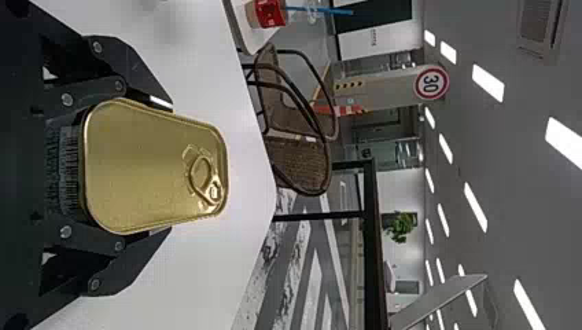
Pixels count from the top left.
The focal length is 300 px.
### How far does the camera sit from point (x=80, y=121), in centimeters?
~11.9cm

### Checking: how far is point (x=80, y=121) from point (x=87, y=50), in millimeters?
~31mm

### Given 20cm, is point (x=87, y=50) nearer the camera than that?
yes

